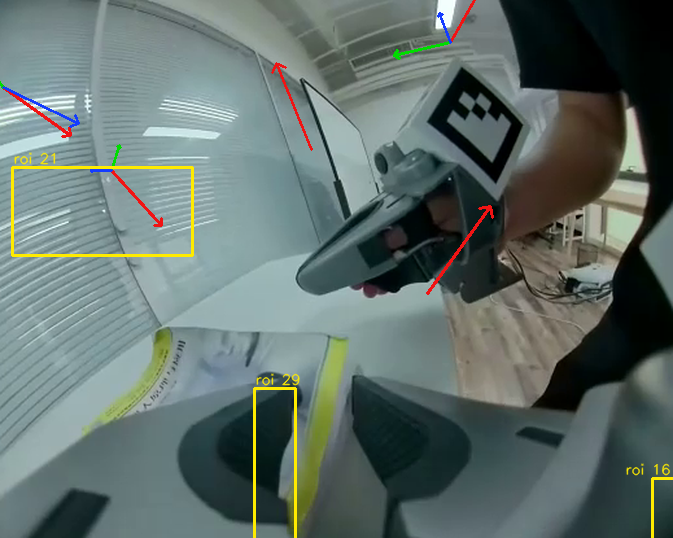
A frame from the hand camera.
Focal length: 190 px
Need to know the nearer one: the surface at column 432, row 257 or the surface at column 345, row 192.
The surface at column 432, row 257
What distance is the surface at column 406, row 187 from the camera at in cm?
12 centimetres
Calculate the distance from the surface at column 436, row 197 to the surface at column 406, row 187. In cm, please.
2 centimetres
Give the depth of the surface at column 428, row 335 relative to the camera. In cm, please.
18 centimetres
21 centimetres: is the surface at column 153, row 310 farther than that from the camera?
Yes
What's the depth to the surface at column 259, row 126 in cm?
93 centimetres
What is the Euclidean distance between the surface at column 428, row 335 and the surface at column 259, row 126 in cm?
127 centimetres
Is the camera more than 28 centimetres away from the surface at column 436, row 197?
No
